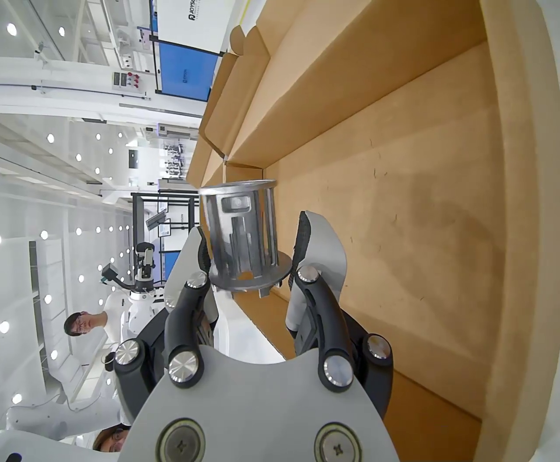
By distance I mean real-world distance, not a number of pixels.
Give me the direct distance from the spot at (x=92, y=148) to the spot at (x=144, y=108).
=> Roughly 88.0 inches.
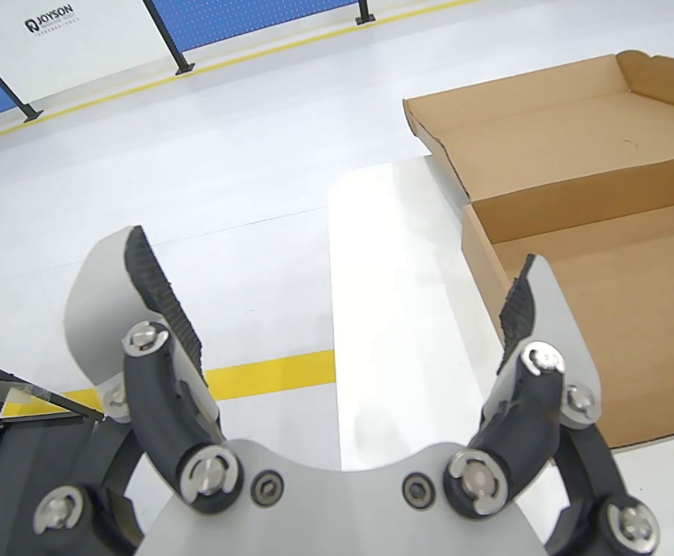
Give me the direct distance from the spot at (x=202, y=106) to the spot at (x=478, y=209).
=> Roughly 89.5 inches.
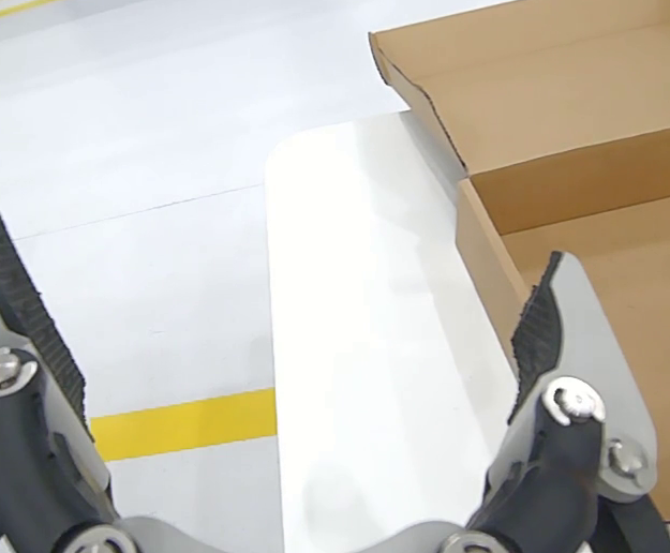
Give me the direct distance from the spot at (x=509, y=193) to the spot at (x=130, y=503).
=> Roughly 36.7 inches.
